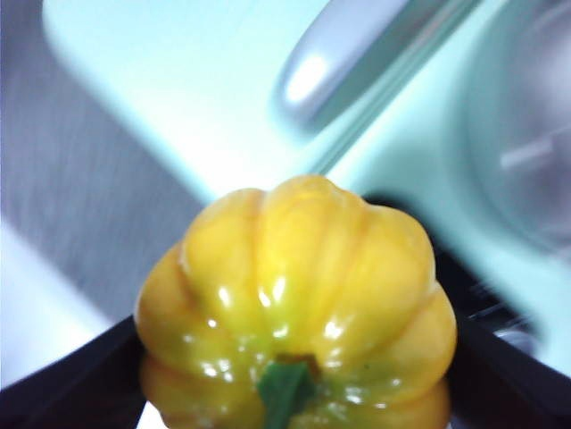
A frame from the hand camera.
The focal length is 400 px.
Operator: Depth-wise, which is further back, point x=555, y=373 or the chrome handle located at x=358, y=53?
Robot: chrome handle located at x=358, y=53
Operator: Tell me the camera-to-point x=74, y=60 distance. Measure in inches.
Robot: 8.1
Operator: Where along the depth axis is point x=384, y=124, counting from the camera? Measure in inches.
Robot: 8.5
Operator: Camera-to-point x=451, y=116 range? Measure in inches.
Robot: 8.2
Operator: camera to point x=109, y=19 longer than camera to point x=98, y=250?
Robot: no
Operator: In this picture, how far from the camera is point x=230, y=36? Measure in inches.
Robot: 7.4
